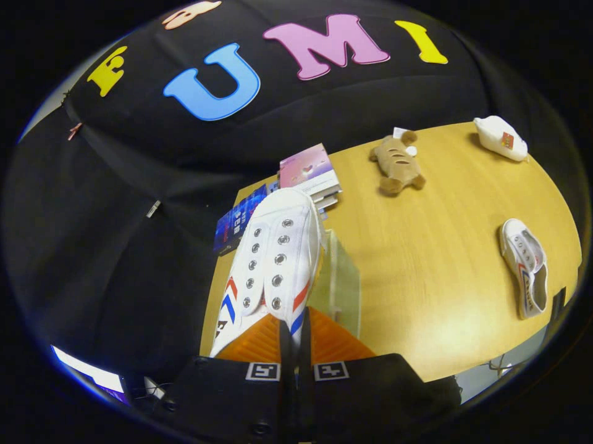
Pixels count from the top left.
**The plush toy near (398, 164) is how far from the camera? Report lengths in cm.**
Roughly 44.2 cm from the viewpoint.

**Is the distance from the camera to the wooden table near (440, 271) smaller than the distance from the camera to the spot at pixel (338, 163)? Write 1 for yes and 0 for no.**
1

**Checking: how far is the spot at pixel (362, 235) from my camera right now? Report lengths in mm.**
About 454 mm.

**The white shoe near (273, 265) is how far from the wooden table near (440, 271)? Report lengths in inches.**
Approximately 13.5 in.

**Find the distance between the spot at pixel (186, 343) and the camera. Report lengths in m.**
Approximately 0.674 m.

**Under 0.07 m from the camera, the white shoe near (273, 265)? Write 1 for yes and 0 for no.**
0

